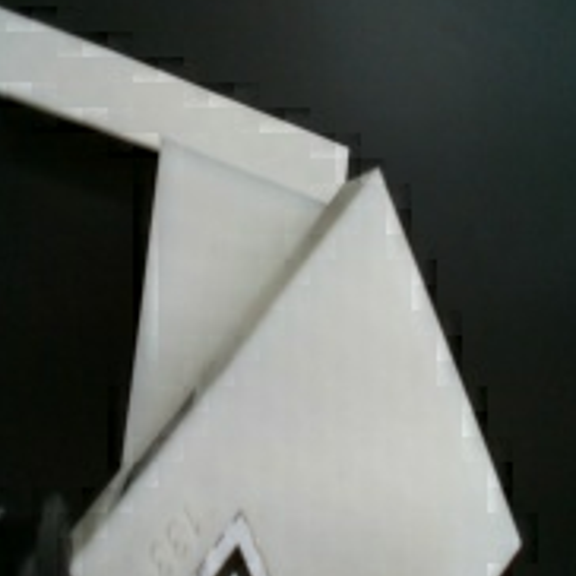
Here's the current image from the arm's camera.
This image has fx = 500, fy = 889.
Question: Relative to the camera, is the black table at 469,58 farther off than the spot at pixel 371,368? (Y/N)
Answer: Y.

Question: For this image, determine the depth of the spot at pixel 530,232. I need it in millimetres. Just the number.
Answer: 299

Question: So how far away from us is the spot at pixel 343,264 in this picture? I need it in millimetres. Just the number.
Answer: 105

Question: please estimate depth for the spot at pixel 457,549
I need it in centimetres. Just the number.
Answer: 11.1

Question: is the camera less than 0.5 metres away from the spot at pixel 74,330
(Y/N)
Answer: Y.

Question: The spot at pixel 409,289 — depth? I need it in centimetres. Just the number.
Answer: 10.7

